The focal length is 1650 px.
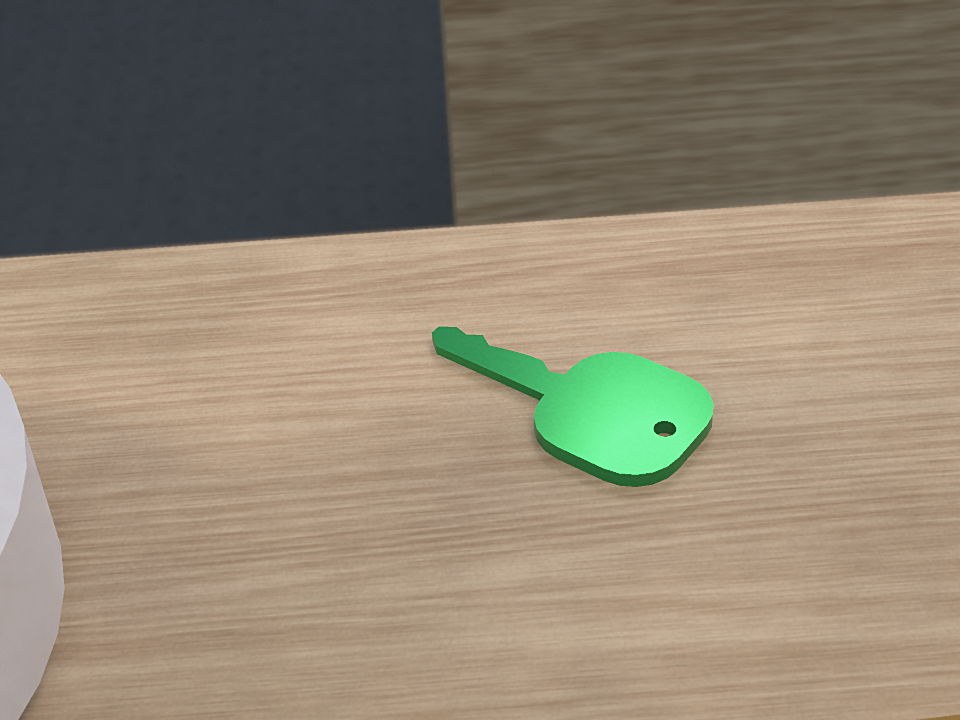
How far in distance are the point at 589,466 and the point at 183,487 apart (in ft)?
0.228

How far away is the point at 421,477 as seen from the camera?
0.282 m

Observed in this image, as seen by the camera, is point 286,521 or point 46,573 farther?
point 286,521

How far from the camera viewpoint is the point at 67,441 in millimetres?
293

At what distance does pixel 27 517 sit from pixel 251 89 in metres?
1.871

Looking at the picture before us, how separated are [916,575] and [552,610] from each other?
58 millimetres

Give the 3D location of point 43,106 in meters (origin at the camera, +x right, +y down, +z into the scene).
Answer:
(-0.544, -0.316, 2.055)

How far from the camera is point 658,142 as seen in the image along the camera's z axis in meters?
1.314

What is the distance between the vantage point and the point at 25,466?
0.799 feet

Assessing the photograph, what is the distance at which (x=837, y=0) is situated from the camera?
124.0 cm

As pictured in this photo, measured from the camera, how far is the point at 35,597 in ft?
0.802

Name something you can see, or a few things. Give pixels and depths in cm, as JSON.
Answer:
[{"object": "key", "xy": [599, 408], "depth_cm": 28.9}]

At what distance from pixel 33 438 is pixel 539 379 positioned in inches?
3.57

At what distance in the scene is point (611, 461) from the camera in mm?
279

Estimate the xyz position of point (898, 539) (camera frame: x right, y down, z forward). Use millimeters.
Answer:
(68, 29, 267)

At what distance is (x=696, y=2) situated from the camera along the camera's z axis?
123.4cm

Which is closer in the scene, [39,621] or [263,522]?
[39,621]

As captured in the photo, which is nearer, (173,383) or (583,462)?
(583,462)
